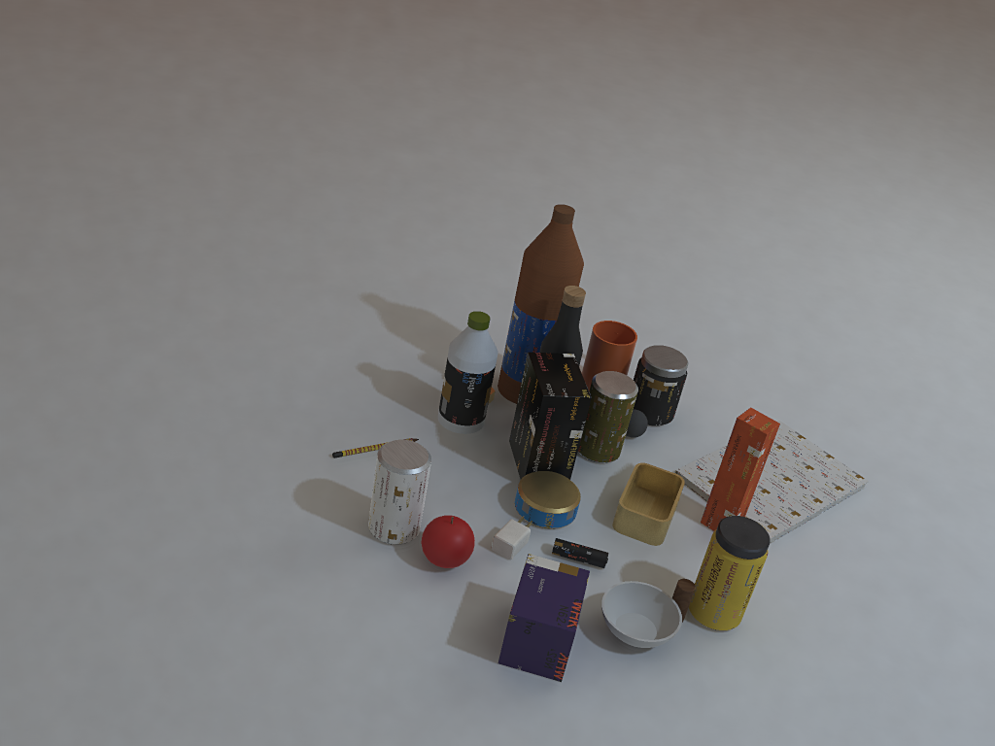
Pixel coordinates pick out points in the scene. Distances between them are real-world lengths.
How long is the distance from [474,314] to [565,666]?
0.52m

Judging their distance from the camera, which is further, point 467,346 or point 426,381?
point 426,381

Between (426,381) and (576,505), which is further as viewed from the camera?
(426,381)

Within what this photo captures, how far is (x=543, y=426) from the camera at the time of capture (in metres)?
1.49

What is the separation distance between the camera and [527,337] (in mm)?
1645

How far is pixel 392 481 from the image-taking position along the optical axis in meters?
1.35

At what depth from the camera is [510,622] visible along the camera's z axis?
1241 millimetres

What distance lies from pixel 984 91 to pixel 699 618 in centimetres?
274.5

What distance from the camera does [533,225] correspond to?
2.22 meters

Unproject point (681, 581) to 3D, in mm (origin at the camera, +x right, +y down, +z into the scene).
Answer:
(222, 251, 1360)

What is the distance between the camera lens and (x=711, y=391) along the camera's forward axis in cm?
182.6

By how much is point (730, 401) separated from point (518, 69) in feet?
4.83

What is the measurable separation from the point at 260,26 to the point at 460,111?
0.65m

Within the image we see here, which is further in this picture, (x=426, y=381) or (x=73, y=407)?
(x=426, y=381)

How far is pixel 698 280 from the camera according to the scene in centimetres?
214.2

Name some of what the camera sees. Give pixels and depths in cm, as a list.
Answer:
- pencil [362,450]: 154.8 cm
- mug [609,350]: 168.7 cm

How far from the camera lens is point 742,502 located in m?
1.49

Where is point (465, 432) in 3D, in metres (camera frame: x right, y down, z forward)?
(-0.046, 0.086, 1.625)
